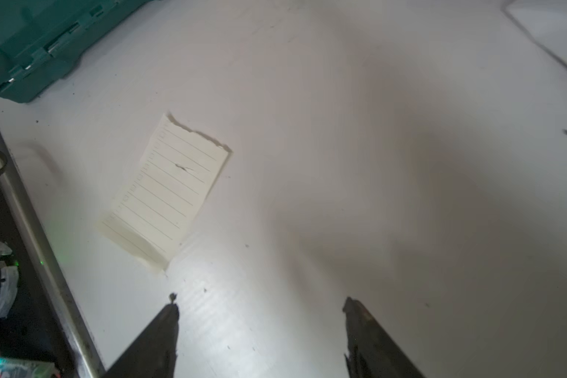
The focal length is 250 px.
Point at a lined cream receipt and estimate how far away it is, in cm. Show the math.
Position in the image: (147, 221)
Edge pixels: (135, 174), (197, 212)
Apparent span = sqrt((197 - 135)**2 + (212 - 174)**2) = 73 px
True span ~ 6.4 cm
Distance = focal length * true span / apparent span = 250 * 6.4 / 73 = 21.9 cm
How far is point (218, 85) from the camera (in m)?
0.222
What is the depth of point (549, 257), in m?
0.165
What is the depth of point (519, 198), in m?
0.174
